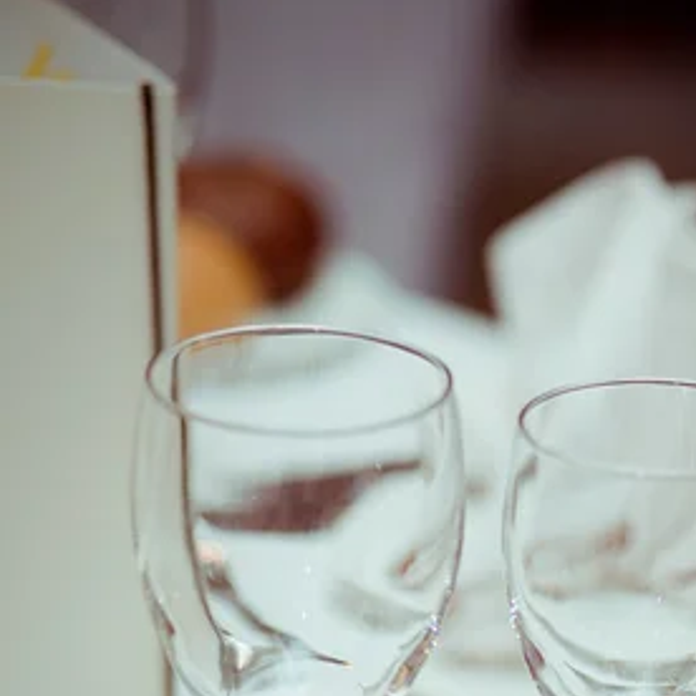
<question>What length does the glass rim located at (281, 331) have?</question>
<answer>Best guess, 66mm.</answer>
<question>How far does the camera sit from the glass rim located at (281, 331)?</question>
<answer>Its depth is about 649mm.</answer>
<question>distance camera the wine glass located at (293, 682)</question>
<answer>Maybe 638mm.</answer>
